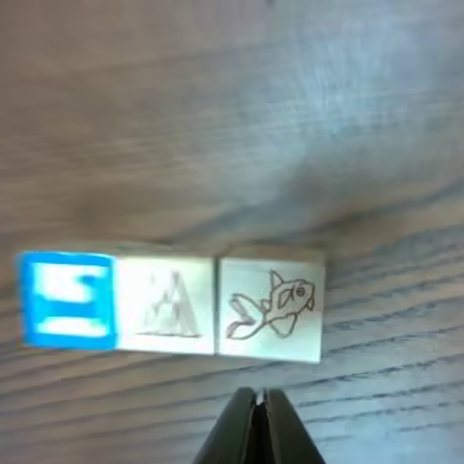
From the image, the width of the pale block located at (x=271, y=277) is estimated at 3.0 centimeters.
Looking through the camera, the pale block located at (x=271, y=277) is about 12.8 centimeters away.
